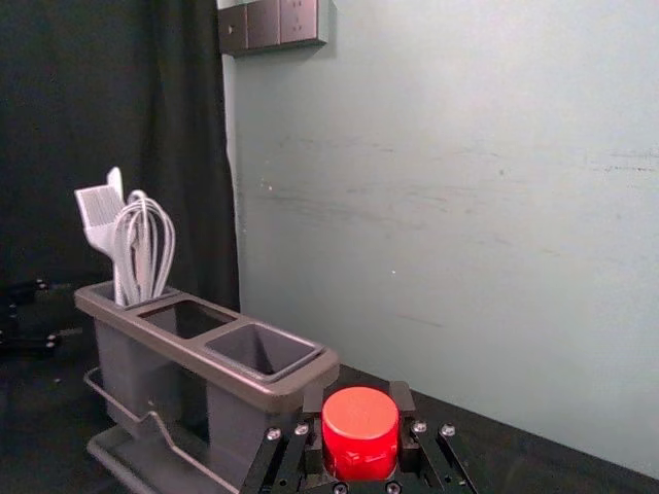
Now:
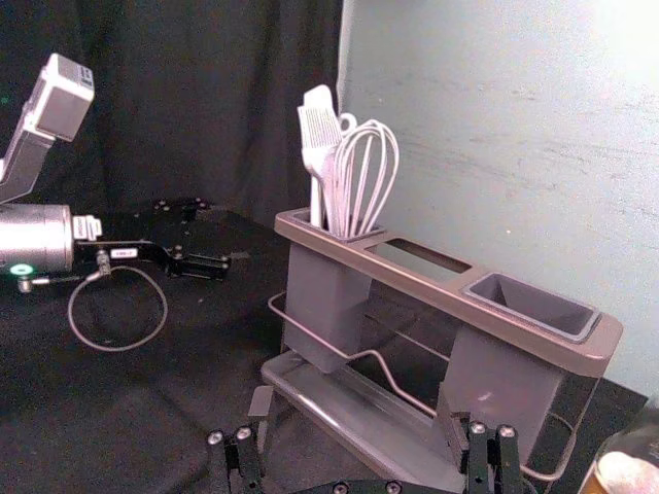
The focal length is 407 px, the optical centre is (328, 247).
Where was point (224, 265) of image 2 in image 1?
[50, 343]
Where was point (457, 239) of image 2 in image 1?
[352, 284]
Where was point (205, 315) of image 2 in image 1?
[55, 395]
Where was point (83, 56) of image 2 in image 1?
out of view
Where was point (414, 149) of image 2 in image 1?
[302, 204]
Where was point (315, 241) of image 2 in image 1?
[101, 312]
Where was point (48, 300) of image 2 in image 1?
out of view
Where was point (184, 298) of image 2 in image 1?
[38, 380]
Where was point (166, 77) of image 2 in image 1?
[46, 159]
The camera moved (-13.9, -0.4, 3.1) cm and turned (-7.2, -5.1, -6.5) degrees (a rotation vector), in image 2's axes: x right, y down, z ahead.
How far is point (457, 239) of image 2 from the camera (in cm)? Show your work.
In image 1: (352, 284)
Lens distortion: small
With the camera's turn undone = (352, 284) rotated by (7.2, 5.1, 6.5) degrees = (387, 237)
Shift in x = 387 − 457 = -70 px
Pixels from centre = 387 − 328 = 59 px
Depth = (focal length × move right − pixels from centre × move ahead) / shift = (407 × (-13.9) − 59 × 3.1) / (-70) = (-5657.3 − 182.9) / (-70) = -5840.2 / (-70) = 83.4 cm
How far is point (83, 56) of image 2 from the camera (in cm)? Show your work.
In image 1: out of view, so can't triangulate
Depth by eye ≈ 64.9 cm
